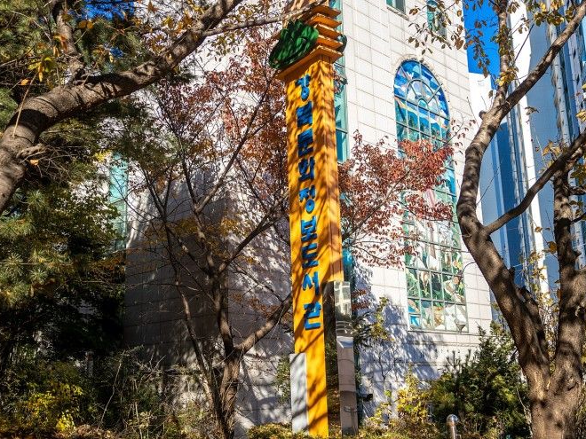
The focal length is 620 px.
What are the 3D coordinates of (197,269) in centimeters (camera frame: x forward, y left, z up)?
(1601, 246, -128)

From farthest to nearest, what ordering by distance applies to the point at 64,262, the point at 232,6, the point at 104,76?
1. the point at 64,262
2. the point at 232,6
3. the point at 104,76

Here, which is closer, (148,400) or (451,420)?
(451,420)

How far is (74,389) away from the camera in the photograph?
36.9 feet

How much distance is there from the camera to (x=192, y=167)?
14.6 m

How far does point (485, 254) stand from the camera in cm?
750

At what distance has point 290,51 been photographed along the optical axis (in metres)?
9.31

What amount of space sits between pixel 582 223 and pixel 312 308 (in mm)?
33944

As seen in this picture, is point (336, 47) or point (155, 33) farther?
point (155, 33)

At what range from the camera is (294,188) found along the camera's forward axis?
8.96 metres

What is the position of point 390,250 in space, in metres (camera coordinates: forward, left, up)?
(17.42, -2.72, -0.87)

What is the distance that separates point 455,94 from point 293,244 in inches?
675

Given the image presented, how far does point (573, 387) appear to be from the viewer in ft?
22.9

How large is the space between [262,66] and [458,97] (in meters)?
12.9

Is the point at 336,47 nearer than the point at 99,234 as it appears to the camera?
Yes

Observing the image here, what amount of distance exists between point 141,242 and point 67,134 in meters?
8.06

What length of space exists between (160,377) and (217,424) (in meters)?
4.20

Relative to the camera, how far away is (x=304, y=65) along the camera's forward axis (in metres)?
9.17

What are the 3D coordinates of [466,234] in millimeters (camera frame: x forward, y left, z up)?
(7681, -2134, -186)

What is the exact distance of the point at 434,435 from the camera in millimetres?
11415

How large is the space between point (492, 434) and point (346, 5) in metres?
13.8

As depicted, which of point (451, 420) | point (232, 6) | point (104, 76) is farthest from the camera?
point (451, 420)

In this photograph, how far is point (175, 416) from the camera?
11.9 meters
